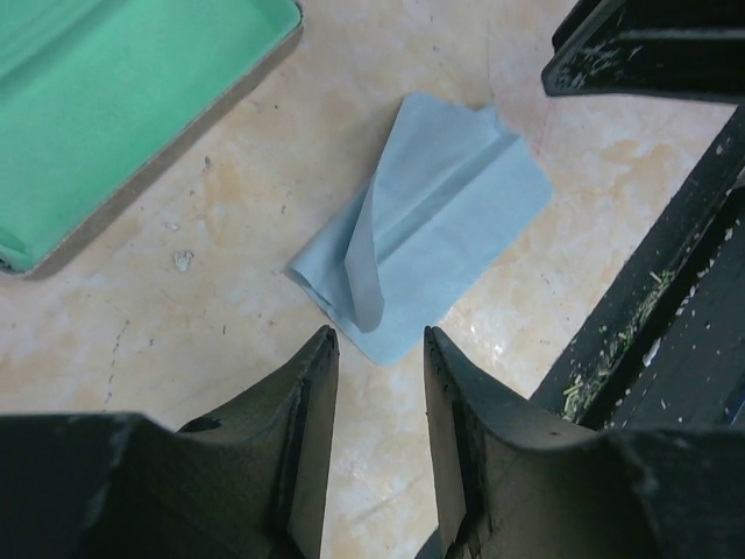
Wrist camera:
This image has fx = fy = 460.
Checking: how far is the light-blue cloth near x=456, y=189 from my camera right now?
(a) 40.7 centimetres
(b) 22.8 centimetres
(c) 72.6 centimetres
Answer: b
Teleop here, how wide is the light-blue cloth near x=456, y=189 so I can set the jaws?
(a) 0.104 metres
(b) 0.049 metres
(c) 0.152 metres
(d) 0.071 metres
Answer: d
